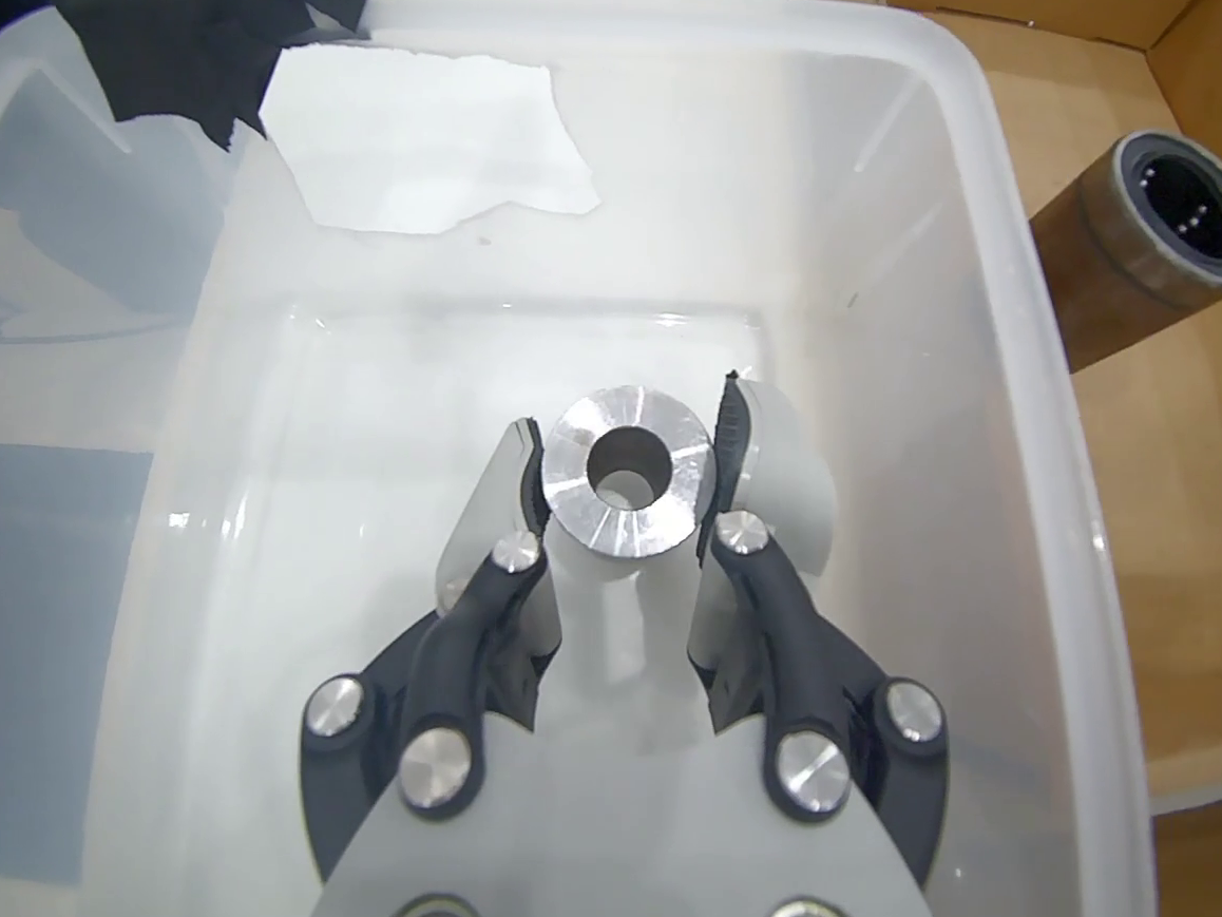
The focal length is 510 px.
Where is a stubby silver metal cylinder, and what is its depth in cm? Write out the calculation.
Location: (628, 443)
Edges: (628, 386), (628, 558)
Apparent size = 558 - 386 = 172 px
Physical size ≈ 3.7 cm
Distance = focal length × physical size / apparent size = 510 × 3.7 / 172 = 11.0 cm
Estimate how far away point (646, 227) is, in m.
0.144
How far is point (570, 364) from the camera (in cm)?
17.5
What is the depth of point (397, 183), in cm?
12.7
